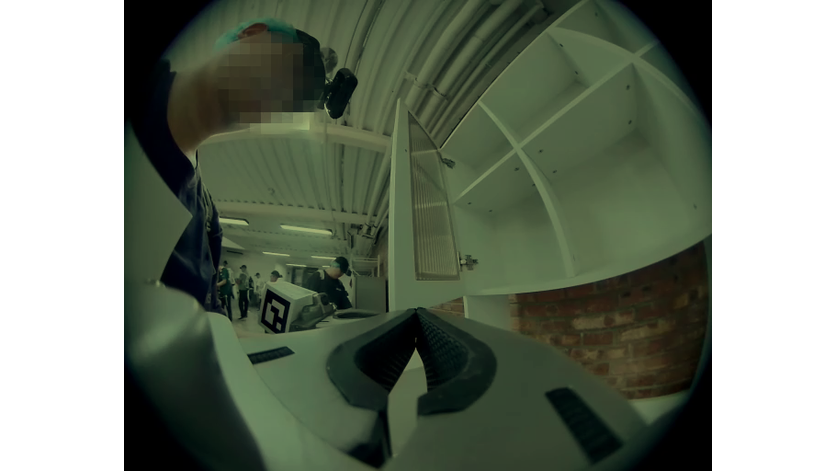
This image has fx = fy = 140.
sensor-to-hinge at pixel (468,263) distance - 41 cm.
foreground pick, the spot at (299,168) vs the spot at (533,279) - The spot at (533,279).
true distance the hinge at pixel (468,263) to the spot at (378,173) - 200 cm.
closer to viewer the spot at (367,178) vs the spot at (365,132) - The spot at (365,132).
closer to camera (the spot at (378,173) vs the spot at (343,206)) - The spot at (378,173).
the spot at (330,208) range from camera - 256 cm.
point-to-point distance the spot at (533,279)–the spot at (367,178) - 229 cm.
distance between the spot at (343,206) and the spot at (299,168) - 118 cm.
